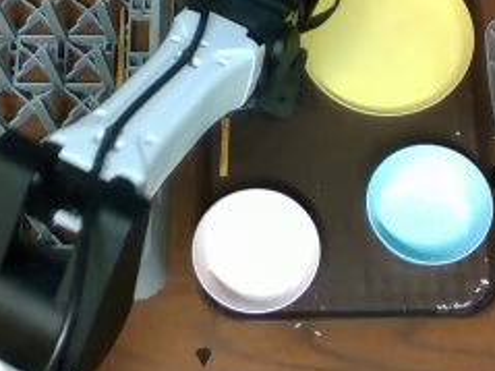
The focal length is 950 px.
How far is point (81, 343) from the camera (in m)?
0.51
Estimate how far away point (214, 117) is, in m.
0.62
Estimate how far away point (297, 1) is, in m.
0.71
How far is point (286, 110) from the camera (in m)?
0.83
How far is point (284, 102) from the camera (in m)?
0.83
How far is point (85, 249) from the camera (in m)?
0.49
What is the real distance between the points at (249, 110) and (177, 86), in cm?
26.4
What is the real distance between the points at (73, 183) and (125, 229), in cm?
4.8
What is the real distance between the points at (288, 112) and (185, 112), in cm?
27.5
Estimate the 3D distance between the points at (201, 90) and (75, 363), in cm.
18.1
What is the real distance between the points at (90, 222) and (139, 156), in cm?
5.7
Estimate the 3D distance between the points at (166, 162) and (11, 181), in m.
0.10
